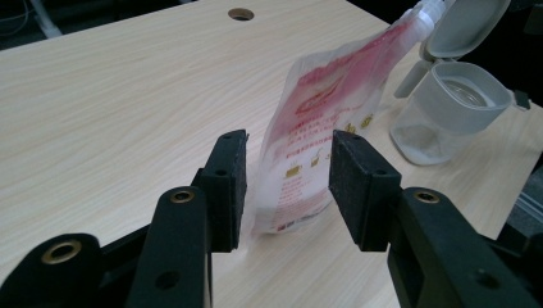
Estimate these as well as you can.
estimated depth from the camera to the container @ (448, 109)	28.6 centimetres
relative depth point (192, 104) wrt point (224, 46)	-9.1 centimetres
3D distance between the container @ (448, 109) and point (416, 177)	9.2 centimetres
